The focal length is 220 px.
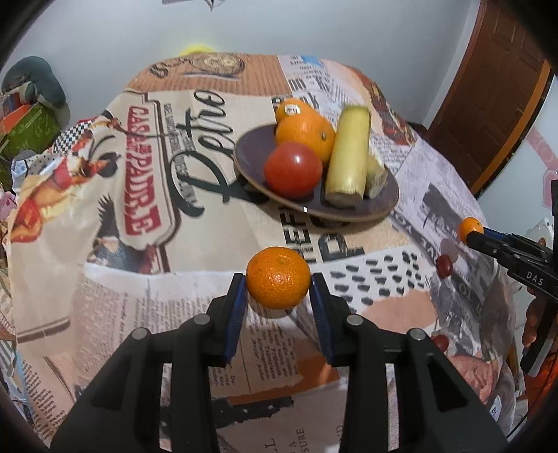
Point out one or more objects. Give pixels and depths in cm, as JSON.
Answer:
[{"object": "printed tablecloth", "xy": [115, 251], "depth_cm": 14.1}]

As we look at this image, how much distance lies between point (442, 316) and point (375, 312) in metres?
0.090

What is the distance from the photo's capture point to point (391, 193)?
0.709 feet

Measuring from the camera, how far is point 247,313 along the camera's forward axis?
5.64 inches

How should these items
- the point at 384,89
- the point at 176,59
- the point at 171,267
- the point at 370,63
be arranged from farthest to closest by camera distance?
the point at 384,89
the point at 370,63
the point at 176,59
the point at 171,267

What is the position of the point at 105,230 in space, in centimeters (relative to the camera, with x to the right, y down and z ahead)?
(-15.6, 0.5, 14.5)

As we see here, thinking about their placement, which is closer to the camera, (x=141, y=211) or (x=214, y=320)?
(x=214, y=320)

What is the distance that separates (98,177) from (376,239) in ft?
1.001

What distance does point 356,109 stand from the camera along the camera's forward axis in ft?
0.620

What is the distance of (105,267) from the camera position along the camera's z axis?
131 mm

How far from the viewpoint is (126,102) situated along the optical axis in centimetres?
24.2

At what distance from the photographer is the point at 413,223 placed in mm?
221

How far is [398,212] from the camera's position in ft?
0.747

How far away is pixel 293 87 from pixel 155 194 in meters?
0.341

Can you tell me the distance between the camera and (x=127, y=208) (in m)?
0.170

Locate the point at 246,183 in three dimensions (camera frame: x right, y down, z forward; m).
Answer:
(-0.034, -0.042, 0.212)

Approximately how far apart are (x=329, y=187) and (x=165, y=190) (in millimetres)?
158

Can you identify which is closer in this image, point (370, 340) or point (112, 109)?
point (370, 340)
